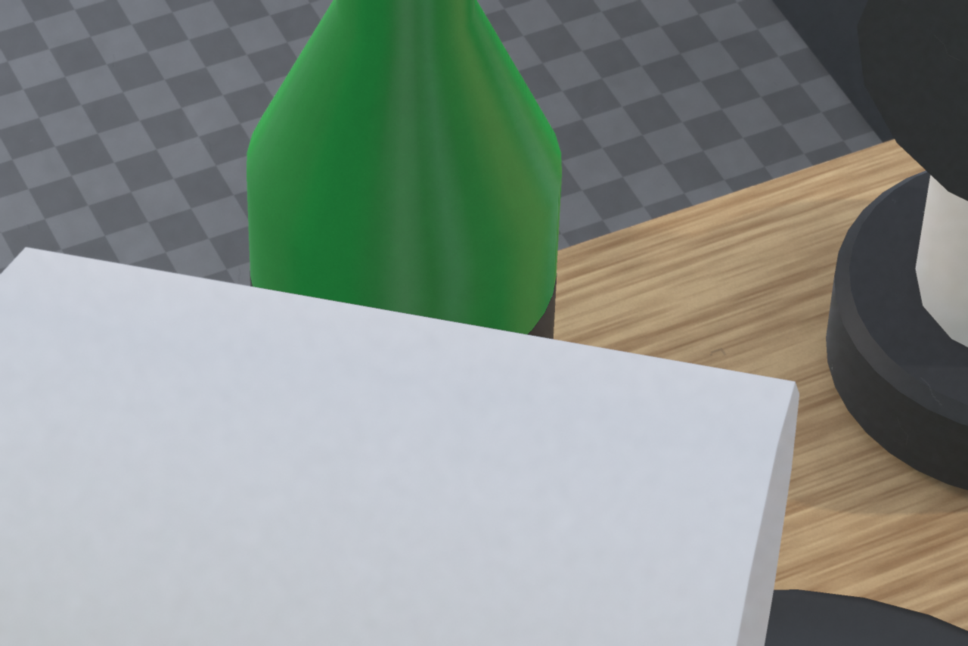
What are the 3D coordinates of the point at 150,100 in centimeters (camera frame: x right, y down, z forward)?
(-19.2, -12.8, 205.4)

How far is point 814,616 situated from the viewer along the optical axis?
3.203 ft

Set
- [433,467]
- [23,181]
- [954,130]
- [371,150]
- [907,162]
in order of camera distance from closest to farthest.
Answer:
1. [433,467]
2. [371,150]
3. [954,130]
4. [907,162]
5. [23,181]

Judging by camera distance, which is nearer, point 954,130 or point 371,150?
point 371,150

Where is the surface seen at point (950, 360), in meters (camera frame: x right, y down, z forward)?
(0.134, 0.011, 1.023)

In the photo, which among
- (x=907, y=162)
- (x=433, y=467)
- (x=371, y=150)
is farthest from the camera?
(x=907, y=162)

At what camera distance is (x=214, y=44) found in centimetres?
208.8

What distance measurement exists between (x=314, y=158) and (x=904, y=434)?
26.6 centimetres

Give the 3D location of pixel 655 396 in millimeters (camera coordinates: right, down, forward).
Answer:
(23, 10, 472)

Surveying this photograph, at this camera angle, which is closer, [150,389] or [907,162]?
[150,389]

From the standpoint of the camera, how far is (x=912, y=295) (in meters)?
1.040

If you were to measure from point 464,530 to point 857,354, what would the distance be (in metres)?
0.590

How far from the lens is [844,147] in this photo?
204.1 centimetres

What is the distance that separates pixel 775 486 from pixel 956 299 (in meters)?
0.548

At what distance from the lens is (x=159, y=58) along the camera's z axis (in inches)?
81.83

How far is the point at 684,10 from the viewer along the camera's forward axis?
211.6cm

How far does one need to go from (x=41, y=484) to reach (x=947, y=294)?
59.5 cm

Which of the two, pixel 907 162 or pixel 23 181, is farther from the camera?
pixel 23 181

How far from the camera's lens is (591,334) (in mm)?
1074

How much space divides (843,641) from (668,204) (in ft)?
3.425

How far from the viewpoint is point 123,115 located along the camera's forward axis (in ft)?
6.712

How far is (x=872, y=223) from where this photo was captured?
1.060 meters

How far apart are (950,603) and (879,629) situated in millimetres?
41
